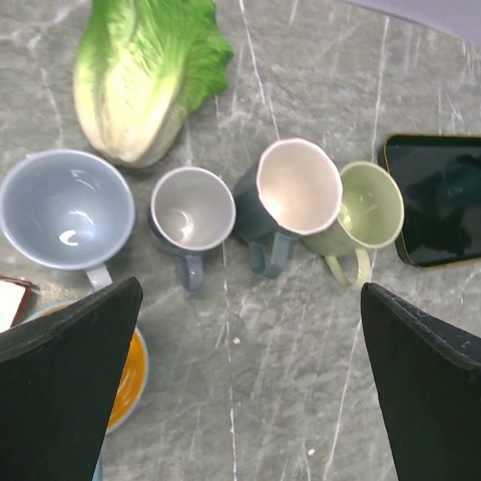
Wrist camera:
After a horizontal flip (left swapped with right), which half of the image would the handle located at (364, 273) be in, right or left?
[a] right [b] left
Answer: [b]
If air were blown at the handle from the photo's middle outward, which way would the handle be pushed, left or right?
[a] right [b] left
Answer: [a]
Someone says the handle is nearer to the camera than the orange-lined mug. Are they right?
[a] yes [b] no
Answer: [b]
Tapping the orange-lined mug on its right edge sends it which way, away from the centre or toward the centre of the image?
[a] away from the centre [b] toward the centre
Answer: [a]
